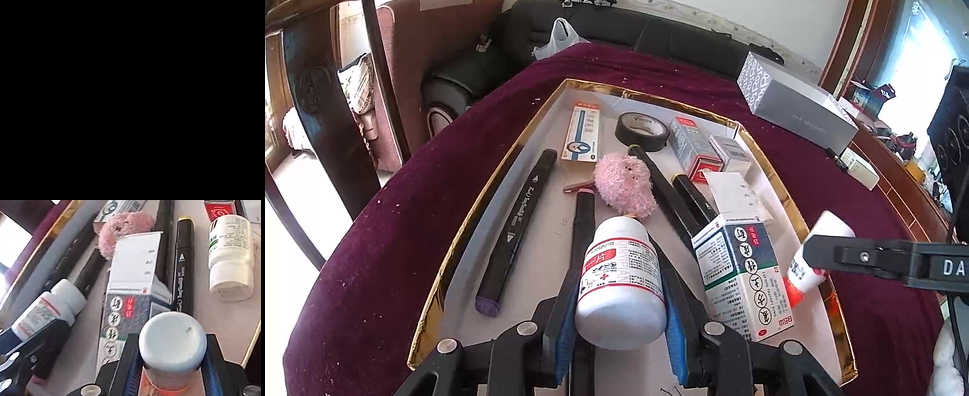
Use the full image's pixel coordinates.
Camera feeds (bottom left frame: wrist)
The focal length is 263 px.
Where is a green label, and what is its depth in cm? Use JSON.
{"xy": [231, 257], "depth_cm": 16.3}
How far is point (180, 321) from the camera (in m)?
0.106
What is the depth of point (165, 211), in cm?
23.9
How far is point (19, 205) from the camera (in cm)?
59.5
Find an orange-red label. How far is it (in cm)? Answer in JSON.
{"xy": [172, 353], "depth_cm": 9.5}
